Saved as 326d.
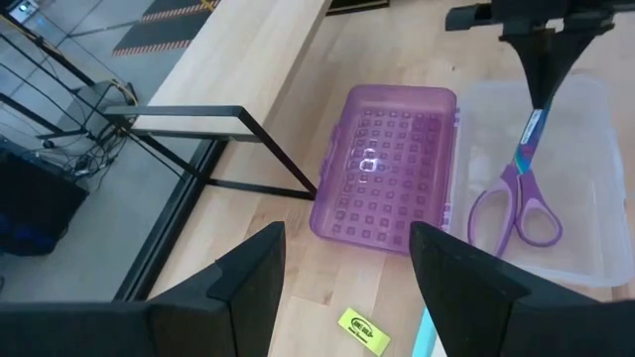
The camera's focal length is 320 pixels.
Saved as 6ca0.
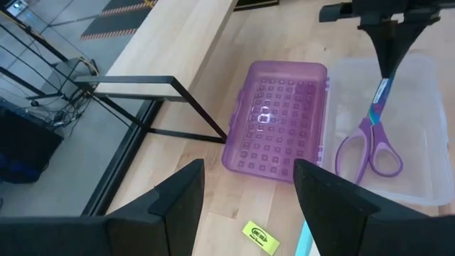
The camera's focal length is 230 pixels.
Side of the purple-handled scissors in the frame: right.
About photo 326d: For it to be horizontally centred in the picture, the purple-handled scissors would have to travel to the left.
